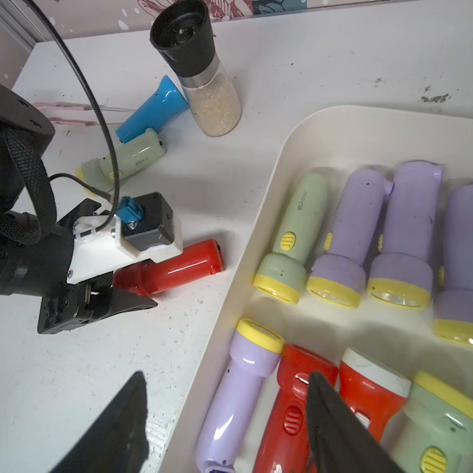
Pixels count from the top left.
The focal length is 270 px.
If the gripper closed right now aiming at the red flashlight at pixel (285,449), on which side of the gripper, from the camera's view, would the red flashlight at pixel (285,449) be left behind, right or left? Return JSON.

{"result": "right"}

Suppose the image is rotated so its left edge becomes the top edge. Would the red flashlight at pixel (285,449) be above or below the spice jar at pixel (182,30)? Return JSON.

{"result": "below"}

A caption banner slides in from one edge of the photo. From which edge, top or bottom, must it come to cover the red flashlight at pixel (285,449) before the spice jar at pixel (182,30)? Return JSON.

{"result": "bottom"}

